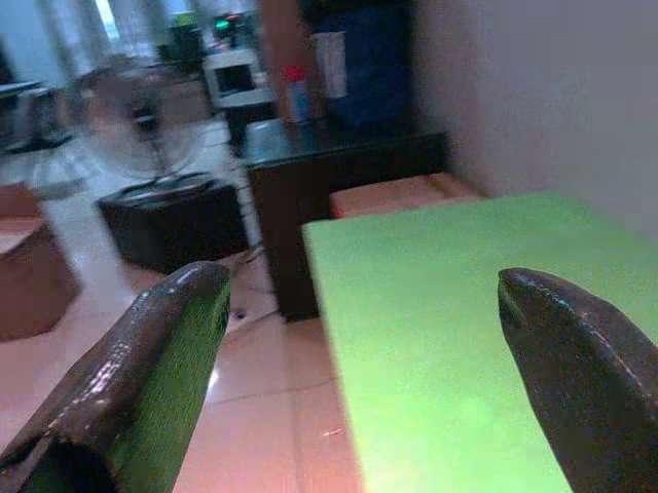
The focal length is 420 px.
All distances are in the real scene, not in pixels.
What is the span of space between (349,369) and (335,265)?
0.618ft

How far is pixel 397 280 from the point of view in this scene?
53.2cm

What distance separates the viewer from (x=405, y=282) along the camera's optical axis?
20.71 inches

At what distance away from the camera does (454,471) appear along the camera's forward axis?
0.316 metres

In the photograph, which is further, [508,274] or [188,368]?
[508,274]

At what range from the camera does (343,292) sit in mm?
520

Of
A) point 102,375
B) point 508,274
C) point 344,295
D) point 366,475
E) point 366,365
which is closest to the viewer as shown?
point 102,375

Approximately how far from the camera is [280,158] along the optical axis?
3.200 feet

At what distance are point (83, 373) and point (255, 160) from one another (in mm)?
960

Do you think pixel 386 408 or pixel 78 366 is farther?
pixel 386 408

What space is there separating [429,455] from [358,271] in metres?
0.268

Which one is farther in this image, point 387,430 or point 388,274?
point 388,274

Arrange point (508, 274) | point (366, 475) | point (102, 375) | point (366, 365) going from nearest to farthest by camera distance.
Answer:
point (102, 375) < point (508, 274) < point (366, 475) < point (366, 365)

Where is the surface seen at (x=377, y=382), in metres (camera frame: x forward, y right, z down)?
(0.395, 0.044, 0.124)

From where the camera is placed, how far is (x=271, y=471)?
2.768ft

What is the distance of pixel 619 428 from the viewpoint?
0.209 ft

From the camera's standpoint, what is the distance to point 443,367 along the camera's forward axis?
40.5cm

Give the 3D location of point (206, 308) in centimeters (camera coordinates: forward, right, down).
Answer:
(8.4, -2.5, 1.1)

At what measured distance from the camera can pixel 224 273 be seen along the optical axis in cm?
9.4

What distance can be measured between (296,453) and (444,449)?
619 mm

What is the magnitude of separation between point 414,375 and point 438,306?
11.0 cm

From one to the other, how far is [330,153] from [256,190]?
7.72 inches

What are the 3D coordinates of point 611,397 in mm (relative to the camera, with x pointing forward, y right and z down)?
(65, 44, 23)
